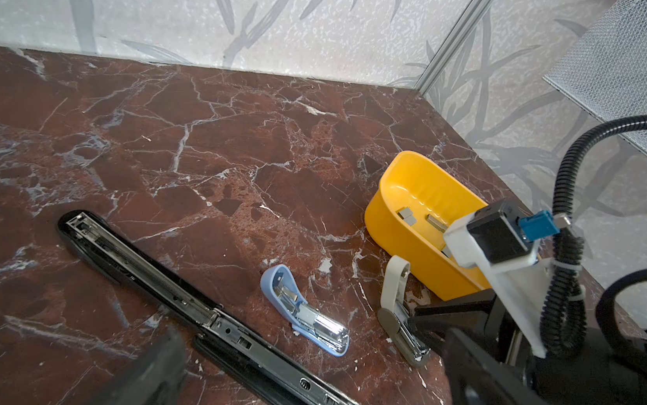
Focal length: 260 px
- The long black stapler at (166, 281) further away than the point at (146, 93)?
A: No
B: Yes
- A
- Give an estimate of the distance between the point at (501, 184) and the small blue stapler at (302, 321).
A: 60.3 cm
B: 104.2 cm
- A
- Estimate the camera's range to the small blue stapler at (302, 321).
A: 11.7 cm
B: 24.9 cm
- B
